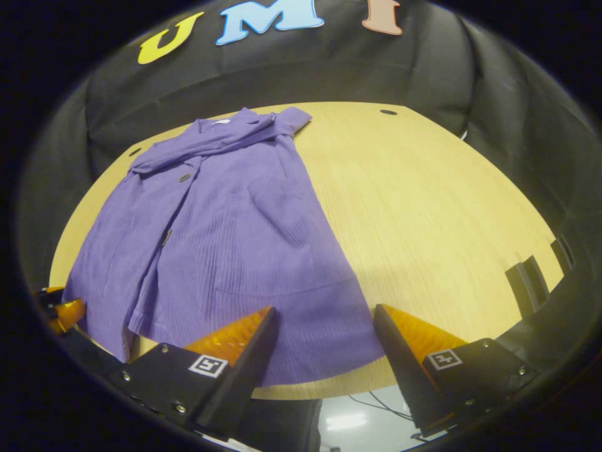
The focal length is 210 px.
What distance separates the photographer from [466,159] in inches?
11.48

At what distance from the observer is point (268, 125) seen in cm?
30.4

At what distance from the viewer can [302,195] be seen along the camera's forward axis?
0.719 feet

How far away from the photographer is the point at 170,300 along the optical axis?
0.484 feet

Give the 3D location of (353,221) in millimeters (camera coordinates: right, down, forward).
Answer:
(55, -6, 206)

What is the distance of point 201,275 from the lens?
163 millimetres

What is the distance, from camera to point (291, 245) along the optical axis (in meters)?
0.178

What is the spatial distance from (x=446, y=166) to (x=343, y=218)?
24.7 centimetres

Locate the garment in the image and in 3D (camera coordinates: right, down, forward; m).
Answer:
(219, 232), at (-0.084, 0.007, 0.195)

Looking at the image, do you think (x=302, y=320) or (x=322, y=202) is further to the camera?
(x=322, y=202)

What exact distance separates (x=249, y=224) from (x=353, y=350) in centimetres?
16.0

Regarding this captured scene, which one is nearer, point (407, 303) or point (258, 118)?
point (407, 303)

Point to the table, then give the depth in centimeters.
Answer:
(433,207), 21.1 centimeters

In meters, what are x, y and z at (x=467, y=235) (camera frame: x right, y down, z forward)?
(0.197, 0.012, 0.179)

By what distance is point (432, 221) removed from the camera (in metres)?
0.198

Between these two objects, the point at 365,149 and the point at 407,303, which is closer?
the point at 407,303

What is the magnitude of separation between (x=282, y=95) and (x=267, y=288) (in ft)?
2.224

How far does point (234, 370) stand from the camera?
0.212ft

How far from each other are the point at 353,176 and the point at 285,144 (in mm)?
127
